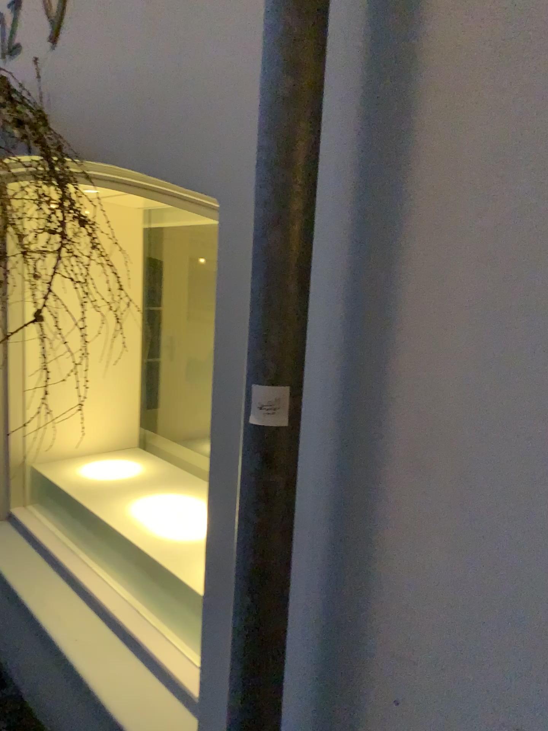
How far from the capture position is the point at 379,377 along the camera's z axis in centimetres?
79

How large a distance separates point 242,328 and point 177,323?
5.53 ft

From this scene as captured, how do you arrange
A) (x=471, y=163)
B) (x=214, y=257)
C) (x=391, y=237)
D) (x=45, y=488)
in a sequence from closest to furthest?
1. (x=471, y=163)
2. (x=391, y=237)
3. (x=214, y=257)
4. (x=45, y=488)

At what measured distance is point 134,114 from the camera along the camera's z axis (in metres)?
1.28

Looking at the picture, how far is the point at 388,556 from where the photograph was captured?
79 centimetres

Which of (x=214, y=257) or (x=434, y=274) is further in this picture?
(x=214, y=257)

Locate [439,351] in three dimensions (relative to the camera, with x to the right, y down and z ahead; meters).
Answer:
(0.20, -0.01, 0.72)

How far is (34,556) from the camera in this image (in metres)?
2.07

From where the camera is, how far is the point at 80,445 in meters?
2.42

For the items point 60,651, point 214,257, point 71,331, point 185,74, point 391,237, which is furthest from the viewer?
point 60,651

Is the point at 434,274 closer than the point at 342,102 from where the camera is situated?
Yes

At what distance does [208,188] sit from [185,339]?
1.50m

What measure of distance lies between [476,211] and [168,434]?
6.91 ft

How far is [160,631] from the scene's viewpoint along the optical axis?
5.25ft

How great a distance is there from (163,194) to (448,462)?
3.13ft

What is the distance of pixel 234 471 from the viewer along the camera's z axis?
105cm

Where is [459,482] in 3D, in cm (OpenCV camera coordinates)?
(22, 15, 70)

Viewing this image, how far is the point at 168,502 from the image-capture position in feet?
6.80

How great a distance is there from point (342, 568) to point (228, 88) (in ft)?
2.56

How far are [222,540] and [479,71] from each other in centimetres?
82

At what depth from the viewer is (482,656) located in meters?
0.69

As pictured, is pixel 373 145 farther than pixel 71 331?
No

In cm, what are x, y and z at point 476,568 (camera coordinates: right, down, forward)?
(23, 24, 69)
